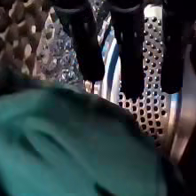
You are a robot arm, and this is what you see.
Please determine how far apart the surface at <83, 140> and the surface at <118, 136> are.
It's about 1.9 centimeters.
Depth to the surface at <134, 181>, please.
The surface at <134, 181> sits about 12.9 centimeters away.
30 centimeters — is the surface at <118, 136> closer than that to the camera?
yes
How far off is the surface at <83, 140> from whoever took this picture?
About 13.8 centimeters from the camera.
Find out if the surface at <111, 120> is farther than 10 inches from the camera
no
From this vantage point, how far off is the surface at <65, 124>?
14.1 centimeters or so.
